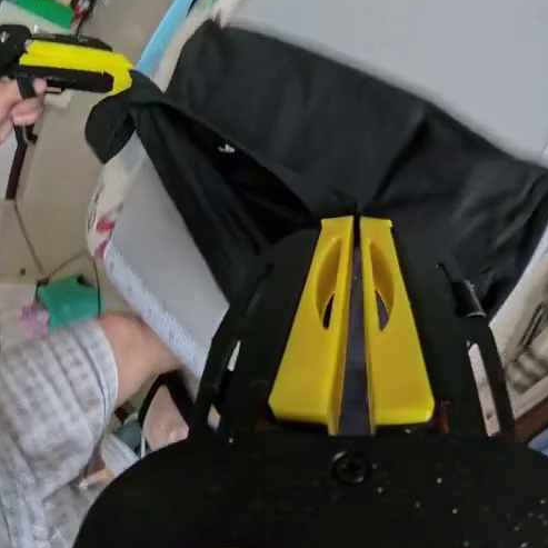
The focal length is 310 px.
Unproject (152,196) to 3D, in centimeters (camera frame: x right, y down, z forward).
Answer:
(-18.2, -10.8, 44.5)

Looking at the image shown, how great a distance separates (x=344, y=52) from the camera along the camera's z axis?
286mm

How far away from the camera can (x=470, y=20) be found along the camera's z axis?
21.5 centimetres

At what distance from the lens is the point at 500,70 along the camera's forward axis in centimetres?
21.1

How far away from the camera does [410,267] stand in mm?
86

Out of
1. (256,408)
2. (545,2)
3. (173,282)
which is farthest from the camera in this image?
(173,282)

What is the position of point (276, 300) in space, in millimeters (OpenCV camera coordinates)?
(0, 7, 86)

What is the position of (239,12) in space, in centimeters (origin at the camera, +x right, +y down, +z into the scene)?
(-7.3, -36.4, 35.5)

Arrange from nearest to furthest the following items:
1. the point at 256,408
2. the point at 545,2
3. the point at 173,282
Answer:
the point at 256,408 < the point at 545,2 < the point at 173,282

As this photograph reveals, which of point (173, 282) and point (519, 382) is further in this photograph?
point (173, 282)

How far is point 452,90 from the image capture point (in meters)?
0.239

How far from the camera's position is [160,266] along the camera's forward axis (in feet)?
1.451

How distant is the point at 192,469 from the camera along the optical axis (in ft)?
0.178

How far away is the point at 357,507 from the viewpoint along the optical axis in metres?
0.044

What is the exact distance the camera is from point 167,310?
0.446 metres

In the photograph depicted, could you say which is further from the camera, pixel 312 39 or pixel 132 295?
pixel 132 295

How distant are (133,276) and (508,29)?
0.593m

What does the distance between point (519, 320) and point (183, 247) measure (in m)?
0.403

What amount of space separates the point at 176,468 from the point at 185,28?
579 millimetres

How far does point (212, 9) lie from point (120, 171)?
298 mm

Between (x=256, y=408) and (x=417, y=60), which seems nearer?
(x=256, y=408)

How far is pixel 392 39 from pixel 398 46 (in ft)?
0.038

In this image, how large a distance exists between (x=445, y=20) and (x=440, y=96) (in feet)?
0.327
